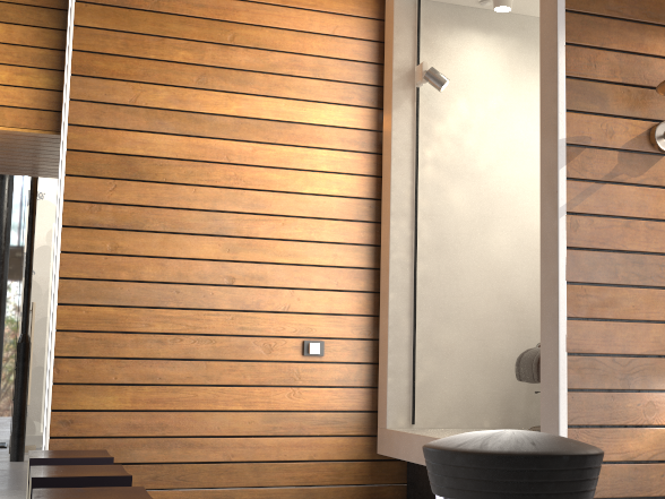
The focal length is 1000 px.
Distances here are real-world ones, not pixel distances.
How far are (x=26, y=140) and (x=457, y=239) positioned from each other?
2.94 m

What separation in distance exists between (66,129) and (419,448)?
2451 millimetres

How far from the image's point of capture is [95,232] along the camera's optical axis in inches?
208

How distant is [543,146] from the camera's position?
12.8 ft

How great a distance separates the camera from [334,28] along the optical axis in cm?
580

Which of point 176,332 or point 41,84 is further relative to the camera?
point 41,84

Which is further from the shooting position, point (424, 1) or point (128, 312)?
point (424, 1)

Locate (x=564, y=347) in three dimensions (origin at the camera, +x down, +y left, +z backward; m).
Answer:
(0.37, -0.87, -3.72)

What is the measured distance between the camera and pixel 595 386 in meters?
3.74

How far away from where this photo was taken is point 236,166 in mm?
5539

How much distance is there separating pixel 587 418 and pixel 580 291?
1.56 feet

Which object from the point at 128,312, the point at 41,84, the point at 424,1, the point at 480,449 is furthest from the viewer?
the point at 41,84

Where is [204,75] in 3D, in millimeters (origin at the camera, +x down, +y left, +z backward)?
(-956, 703, -5538)

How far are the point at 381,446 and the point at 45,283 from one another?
4.69 m

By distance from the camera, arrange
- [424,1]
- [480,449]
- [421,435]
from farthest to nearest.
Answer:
[424,1], [421,435], [480,449]

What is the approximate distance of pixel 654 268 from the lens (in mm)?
3873

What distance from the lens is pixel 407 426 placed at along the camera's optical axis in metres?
5.47

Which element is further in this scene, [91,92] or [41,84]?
[41,84]

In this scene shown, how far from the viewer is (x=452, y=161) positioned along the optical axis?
573cm

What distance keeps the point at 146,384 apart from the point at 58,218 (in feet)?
3.18

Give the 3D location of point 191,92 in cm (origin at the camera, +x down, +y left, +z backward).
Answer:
(-86, 77, -551)

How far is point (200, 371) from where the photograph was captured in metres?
5.36

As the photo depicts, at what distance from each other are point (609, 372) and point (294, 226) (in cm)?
230
